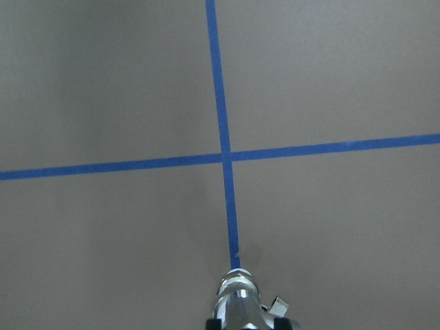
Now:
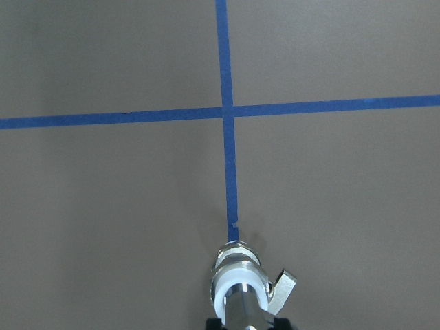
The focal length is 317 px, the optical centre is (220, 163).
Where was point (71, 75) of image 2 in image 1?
[93, 130]
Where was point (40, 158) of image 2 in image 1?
[70, 201]
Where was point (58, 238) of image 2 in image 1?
[86, 269]
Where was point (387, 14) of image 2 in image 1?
[363, 67]
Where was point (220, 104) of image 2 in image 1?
[219, 151]
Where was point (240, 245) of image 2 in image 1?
[240, 275]
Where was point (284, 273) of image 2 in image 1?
[277, 300]
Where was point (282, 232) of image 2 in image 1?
[277, 261]
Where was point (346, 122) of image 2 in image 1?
[330, 162]
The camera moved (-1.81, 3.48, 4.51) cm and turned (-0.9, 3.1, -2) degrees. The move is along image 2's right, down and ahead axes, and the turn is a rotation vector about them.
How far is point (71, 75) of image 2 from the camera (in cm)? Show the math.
Match in image 1: (93, 130)
Lens distortion: small
Without the rotation = (93, 130) rotated by (0.9, -3.1, 2) degrees = (74, 119)
Parallax in y = 119 - 75 = 44 px
Pixels from centre = 119 - 163 = -44 px
Depth = (focal length * move down - pixels from centre * move ahead) / parallax = (317 * 3.48 - (-44) * 4.51) / 44 = (1103.16 - (-198.44)) / 44 = 1301.6 / 44 = 29.6 cm
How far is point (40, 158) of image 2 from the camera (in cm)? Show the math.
Match in image 1: (70, 201)
Lens distortion: small
Without the rotation = (70, 201) rotated by (0.9, -3.1, 2) degrees = (48, 191)
Parallax in y = 191 - 158 = 33 px
Pixels from centre = 191 - 163 = 28 px
Depth = (focal length * move down - pixels from centre * move ahead) / parallax = (317 * 3.48 - 28 * 4.51) / 33 = (1103.16 - 126.28) / 33 = 976.88 / 33 = 29.6 cm
